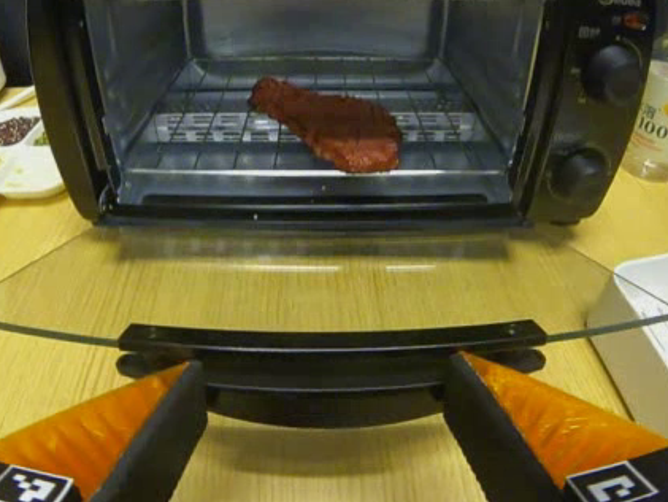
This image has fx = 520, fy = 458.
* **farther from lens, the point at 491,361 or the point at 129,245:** The point at 129,245
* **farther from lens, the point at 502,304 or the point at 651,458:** The point at 502,304
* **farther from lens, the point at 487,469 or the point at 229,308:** The point at 229,308
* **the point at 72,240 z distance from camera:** 30.7 centimeters
